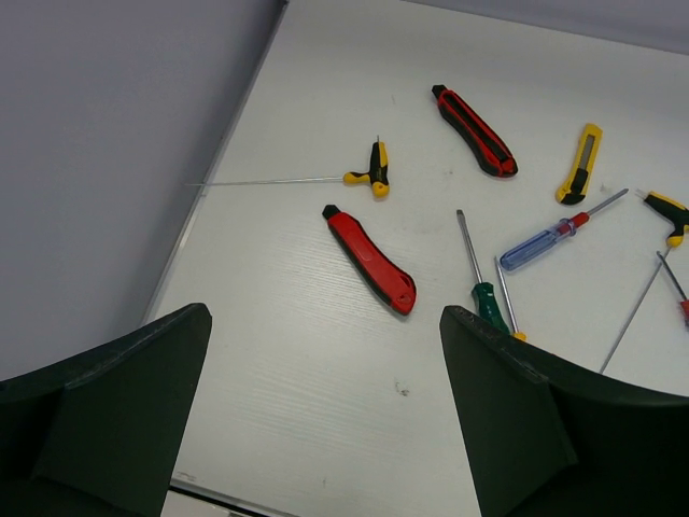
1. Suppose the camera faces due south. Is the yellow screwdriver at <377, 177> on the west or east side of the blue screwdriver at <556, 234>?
east
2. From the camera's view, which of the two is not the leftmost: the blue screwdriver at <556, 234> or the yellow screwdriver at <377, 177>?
the blue screwdriver
